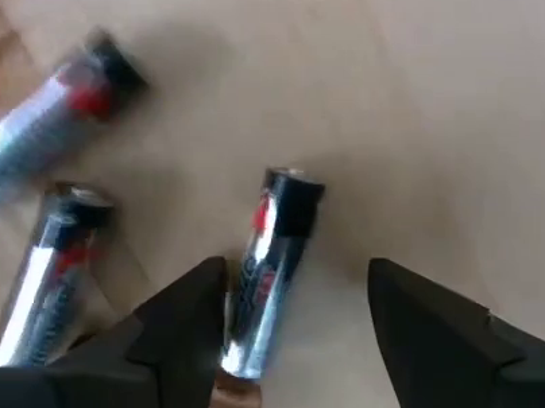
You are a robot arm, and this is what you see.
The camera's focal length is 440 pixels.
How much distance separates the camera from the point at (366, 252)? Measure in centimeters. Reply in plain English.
Relative to the camera, the point at (366, 252) sits at a depth of 12.5 cm.
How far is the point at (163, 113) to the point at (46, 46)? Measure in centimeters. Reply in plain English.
The point at (163, 113) and the point at (46, 46) sit about 3.2 cm from each other.
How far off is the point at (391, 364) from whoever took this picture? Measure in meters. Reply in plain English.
The depth of the point at (391, 364) is 0.092 m.
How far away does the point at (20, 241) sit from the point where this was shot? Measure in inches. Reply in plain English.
The distance between the lens and the point at (20, 241) is 4.4 in.
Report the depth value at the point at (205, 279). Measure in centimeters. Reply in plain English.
In camera coordinates, the point at (205, 279) has a depth of 9.0 cm.
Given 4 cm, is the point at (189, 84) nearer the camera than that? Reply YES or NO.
NO
